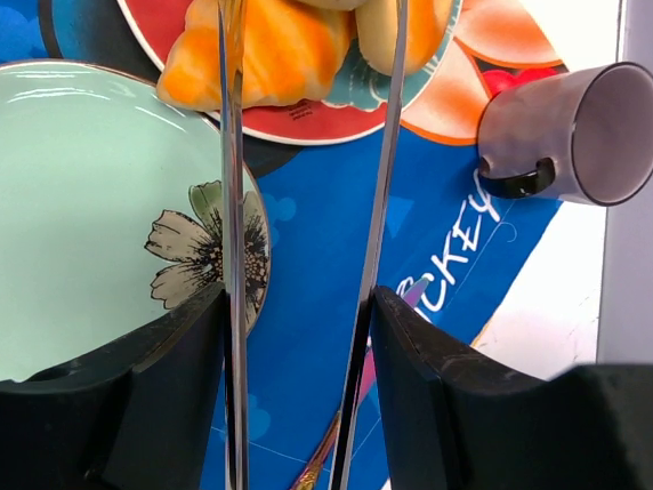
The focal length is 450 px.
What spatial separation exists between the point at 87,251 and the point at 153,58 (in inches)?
4.31

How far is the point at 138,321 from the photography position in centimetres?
26.1

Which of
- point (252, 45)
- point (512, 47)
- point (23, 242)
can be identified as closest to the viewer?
point (252, 45)

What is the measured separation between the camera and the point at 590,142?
32.7 cm

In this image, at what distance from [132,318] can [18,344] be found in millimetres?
59

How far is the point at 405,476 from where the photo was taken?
9.0cm

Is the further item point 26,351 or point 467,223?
point 467,223

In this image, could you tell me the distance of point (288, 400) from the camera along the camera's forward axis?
31.8 cm

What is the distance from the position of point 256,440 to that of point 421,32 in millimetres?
278

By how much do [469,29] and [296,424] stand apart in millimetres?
309

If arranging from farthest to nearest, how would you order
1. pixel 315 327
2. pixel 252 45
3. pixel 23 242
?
pixel 315 327 → pixel 23 242 → pixel 252 45

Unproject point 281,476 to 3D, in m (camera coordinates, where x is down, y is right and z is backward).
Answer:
(0.171, -0.033, -0.329)

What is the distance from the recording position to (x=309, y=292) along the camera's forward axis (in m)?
0.308

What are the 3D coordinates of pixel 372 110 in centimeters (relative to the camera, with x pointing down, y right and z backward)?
(-8.4, 2.9, -28.0)

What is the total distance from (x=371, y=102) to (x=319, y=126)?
39mm

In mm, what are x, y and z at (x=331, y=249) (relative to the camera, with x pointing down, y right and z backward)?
(3, 3, -308)

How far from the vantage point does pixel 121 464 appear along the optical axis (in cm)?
6.8

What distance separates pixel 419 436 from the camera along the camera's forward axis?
0.254 feet

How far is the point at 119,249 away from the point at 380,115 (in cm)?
17.5

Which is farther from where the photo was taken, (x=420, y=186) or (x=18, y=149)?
(x=420, y=186)

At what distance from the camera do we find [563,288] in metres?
0.418

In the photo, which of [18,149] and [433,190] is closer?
[18,149]

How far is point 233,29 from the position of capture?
20.4cm
